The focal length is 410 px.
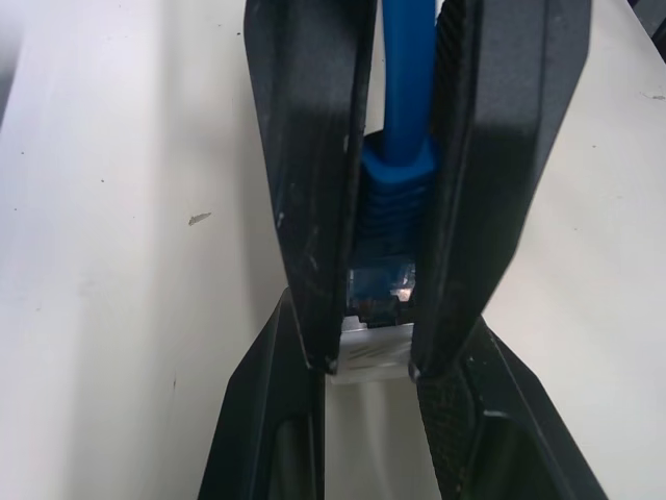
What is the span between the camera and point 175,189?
12.5 centimetres

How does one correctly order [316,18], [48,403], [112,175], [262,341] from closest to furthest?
[316,18] < [262,341] < [48,403] < [112,175]

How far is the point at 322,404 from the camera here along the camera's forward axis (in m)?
0.066

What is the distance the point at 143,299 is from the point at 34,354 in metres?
0.028

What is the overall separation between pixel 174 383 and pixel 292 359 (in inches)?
1.92

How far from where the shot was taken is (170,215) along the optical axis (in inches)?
4.77

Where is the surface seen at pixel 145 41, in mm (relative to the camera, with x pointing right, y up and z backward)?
(-70, 79, -152)

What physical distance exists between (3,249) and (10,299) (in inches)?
0.61

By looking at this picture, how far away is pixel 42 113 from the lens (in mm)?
135

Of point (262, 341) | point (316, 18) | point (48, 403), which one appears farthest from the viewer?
point (48, 403)

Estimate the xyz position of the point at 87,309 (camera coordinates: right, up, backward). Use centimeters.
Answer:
(-6.5, -1.6, -10.8)

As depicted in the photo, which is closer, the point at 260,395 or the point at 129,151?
the point at 260,395

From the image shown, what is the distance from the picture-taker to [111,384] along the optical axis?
100mm

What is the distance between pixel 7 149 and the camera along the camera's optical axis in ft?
0.414

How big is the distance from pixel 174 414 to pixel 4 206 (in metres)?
0.080

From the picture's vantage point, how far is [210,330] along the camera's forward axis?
106 mm

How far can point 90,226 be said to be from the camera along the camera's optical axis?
4.68 inches

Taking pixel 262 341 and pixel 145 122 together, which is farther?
pixel 145 122

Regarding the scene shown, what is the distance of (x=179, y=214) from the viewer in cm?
12.1

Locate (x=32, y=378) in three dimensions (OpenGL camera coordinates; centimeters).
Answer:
(-7.4, -3.1, -9.9)

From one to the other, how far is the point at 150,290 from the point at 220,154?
48mm

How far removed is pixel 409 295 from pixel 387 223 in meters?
0.016

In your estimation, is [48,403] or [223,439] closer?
[223,439]
